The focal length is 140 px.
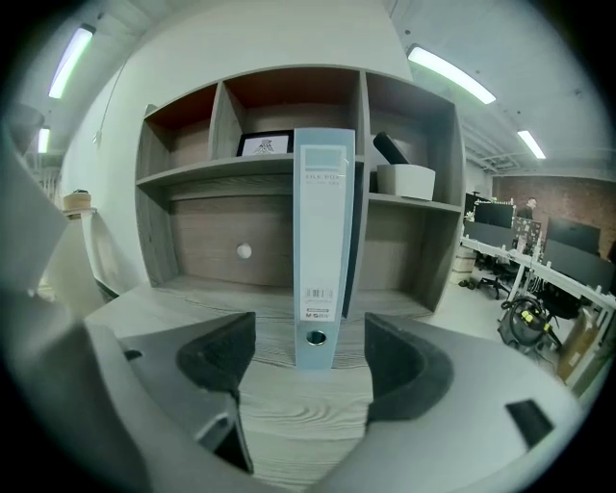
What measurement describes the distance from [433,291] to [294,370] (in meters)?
0.401

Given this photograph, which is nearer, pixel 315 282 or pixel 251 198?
pixel 315 282

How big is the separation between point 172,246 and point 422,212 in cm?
84.2

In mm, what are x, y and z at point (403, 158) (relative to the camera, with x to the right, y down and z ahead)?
(181, -165, 222)

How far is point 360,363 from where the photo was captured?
0.199m

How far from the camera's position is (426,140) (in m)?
0.303

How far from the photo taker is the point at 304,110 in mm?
308

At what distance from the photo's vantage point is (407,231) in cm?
37.7

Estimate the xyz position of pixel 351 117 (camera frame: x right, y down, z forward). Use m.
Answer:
(0.104, -0.303, 0.272)

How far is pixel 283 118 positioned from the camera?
1.039ft

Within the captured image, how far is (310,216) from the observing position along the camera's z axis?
0.445 ft

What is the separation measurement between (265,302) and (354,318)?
22.8 cm

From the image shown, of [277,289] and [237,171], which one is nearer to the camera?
[237,171]

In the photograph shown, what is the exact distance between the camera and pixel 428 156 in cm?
31.1

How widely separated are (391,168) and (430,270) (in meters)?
0.303

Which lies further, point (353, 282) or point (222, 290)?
point (222, 290)

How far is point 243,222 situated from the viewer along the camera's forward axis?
395mm

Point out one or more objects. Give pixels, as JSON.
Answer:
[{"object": "pale blue ring binder", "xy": [321, 250]}]
